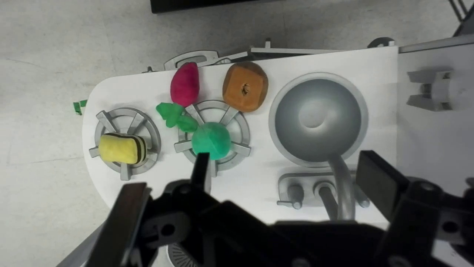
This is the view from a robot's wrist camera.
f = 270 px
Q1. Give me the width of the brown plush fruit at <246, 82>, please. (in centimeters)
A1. 7.1 cm.

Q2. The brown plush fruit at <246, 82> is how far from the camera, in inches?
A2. 16.6 in.

